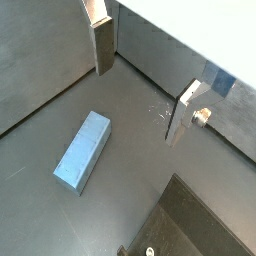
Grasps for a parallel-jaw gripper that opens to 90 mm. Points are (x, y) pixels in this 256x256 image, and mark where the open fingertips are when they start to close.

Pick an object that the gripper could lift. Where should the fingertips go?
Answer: [[70, 136], [106, 171]]

